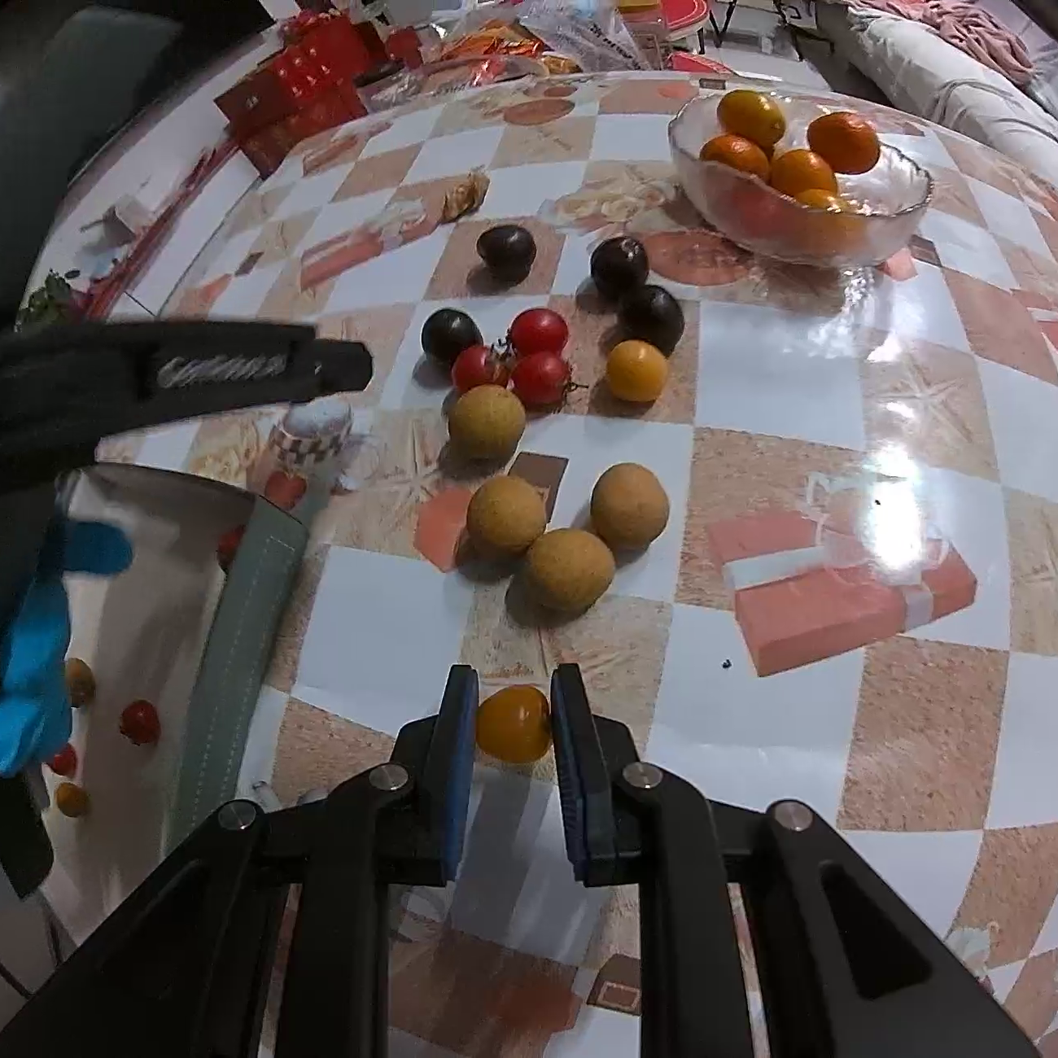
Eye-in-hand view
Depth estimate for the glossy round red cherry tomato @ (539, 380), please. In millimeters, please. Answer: Approx. 173 millimeters.
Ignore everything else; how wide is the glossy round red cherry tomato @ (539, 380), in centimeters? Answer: Approx. 2.1 centimeters.
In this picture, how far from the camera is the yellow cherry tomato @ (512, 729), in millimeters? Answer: Approx. 106 millimeters.
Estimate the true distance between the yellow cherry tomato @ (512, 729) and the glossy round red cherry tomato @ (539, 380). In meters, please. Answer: Approx. 0.122 meters.
